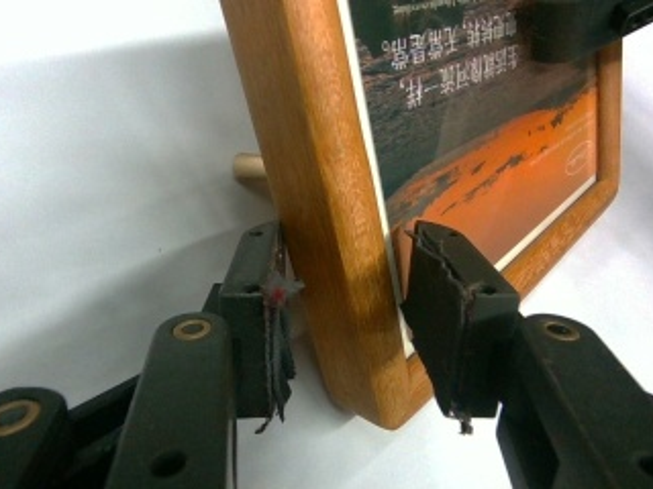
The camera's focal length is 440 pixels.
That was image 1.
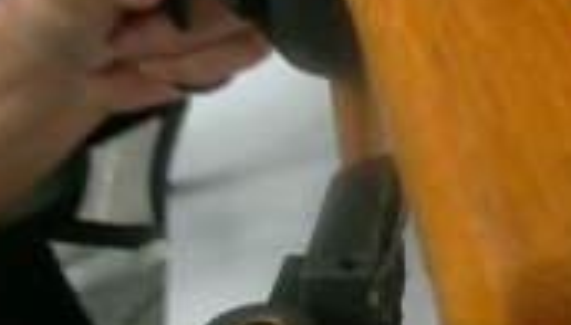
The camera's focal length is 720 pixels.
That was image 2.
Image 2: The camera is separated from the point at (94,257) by 1.32 metres.
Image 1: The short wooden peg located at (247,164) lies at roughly 0.14 metres from the camera.
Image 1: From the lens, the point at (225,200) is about 0.13 metres away.
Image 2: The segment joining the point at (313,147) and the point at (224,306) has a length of 0.09 metres.
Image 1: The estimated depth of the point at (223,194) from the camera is 0.13 metres.
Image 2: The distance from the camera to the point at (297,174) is 0.35 metres.
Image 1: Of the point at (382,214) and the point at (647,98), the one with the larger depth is the point at (647,98).
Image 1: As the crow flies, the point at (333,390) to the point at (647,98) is 0.34 metres.
